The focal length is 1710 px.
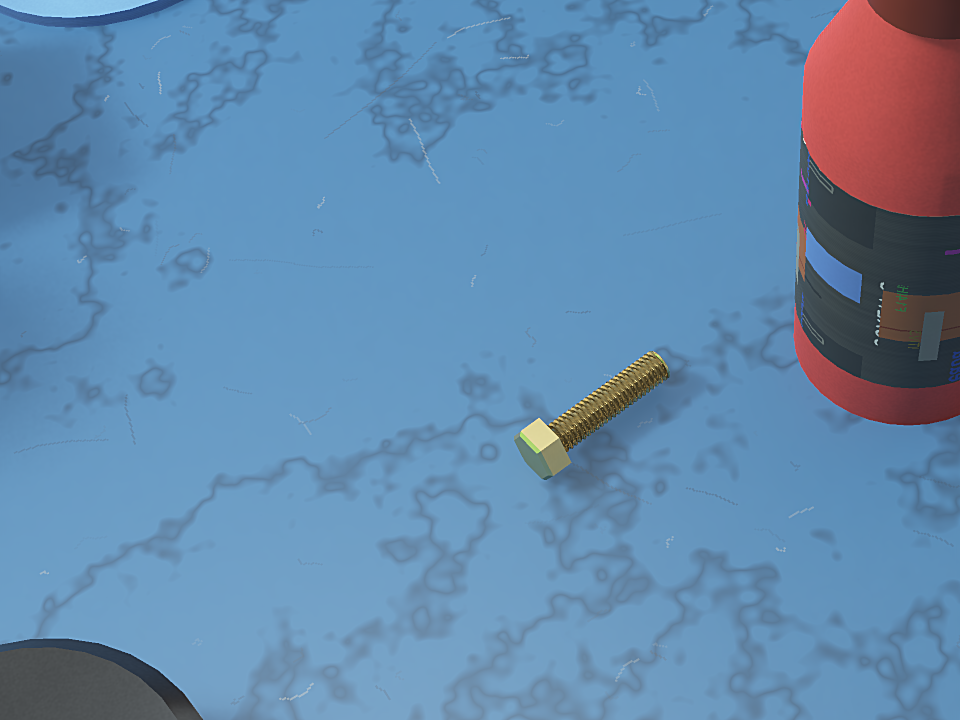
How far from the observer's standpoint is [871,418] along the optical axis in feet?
1.279

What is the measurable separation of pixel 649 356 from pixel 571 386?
0.069ft

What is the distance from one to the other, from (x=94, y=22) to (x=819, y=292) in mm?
243

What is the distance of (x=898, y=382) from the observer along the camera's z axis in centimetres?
37.6

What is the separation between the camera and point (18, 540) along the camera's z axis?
40.1 centimetres

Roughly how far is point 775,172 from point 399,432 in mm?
119

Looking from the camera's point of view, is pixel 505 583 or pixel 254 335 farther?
pixel 254 335

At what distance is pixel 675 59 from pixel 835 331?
0.121 meters

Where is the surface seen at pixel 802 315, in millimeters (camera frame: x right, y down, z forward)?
(73, -10, 386)

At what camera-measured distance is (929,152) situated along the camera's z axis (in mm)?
318

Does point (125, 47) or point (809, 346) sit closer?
point (809, 346)

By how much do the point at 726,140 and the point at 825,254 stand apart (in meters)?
0.096

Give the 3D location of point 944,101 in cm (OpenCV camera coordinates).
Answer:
(8.5, -4.7, 31.3)

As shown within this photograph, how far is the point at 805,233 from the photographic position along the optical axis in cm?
36.3

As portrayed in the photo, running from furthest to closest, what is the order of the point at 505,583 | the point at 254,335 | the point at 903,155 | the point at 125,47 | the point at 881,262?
the point at 125,47
the point at 254,335
the point at 505,583
the point at 881,262
the point at 903,155

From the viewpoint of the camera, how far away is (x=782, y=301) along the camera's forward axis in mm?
413

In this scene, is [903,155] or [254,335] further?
[254,335]

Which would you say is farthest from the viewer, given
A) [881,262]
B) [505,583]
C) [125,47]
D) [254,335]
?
[125,47]

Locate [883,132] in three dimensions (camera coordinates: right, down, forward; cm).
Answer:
(7.5, -4.3, 32.0)

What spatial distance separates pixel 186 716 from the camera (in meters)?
0.332

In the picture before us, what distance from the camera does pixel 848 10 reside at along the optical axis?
0.325m

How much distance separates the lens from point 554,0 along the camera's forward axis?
484mm
